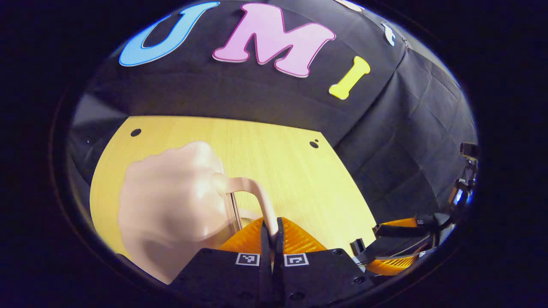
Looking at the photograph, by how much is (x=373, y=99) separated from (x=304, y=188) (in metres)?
0.728

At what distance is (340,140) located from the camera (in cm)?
89.0

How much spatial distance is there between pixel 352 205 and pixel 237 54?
767 millimetres

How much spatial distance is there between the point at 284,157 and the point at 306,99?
309 millimetres

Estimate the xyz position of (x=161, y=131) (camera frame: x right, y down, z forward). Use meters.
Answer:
(-0.447, -0.112, 0.403)

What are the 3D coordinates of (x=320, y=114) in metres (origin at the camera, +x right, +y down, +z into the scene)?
(0.238, -0.238, 0.635)

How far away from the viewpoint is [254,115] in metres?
0.573

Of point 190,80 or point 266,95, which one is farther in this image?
point 266,95

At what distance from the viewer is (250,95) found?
474mm

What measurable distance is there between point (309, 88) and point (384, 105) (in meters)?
0.585

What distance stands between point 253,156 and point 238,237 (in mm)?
400

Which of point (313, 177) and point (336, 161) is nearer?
point (313, 177)

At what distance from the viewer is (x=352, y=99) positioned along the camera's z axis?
58.4 cm

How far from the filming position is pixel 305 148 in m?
0.636

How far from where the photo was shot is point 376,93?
0.558m

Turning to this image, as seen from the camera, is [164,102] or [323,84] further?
[323,84]

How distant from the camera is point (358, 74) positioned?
44.7cm

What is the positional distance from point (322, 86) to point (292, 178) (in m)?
0.454

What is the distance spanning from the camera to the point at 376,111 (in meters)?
0.666

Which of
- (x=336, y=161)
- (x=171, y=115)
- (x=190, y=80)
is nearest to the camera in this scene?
(x=190, y=80)

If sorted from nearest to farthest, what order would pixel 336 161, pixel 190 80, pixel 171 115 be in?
pixel 190 80, pixel 171 115, pixel 336 161

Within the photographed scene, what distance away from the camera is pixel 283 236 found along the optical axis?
0.306 ft

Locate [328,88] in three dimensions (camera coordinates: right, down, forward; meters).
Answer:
(0.242, -0.340, 0.508)
